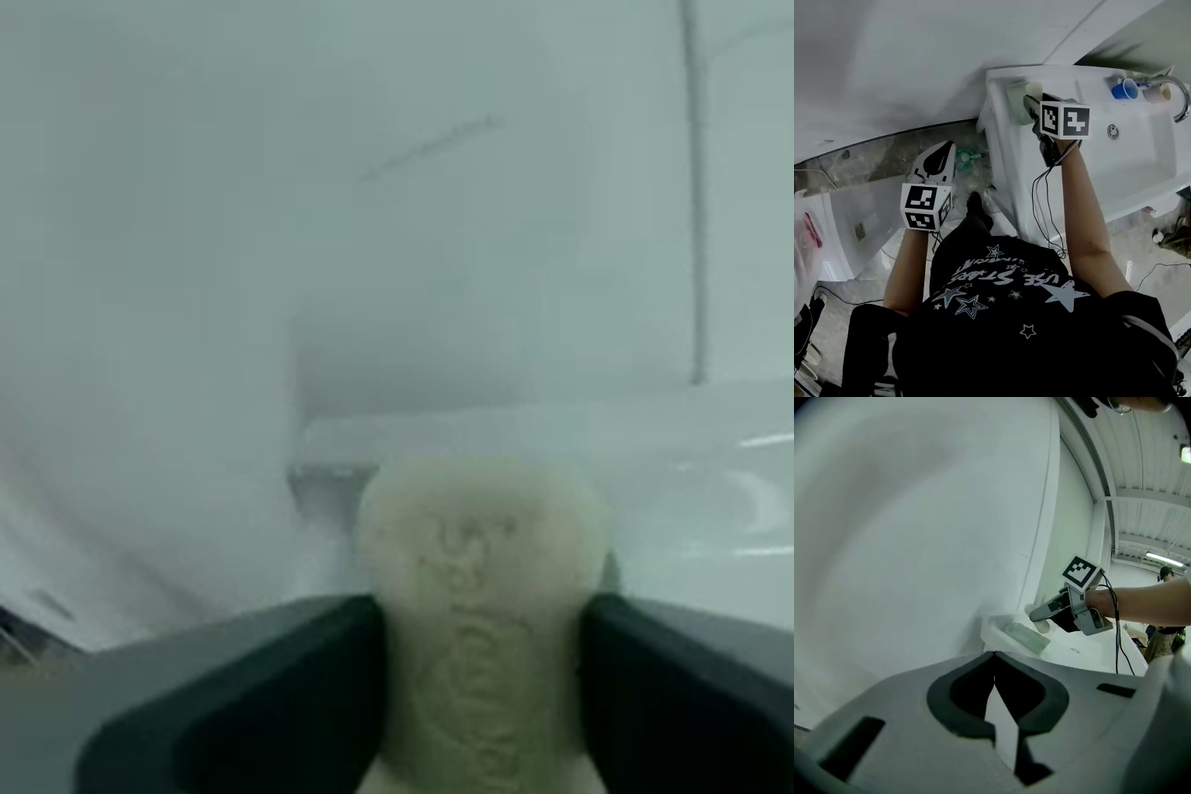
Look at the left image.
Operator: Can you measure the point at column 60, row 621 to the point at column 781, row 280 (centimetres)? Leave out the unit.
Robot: 120
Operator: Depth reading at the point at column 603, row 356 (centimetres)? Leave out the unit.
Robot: 18
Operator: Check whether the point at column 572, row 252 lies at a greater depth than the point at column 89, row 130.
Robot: No
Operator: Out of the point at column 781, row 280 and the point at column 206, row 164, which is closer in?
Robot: point at column 781, row 280
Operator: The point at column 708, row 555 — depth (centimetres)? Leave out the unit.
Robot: 15
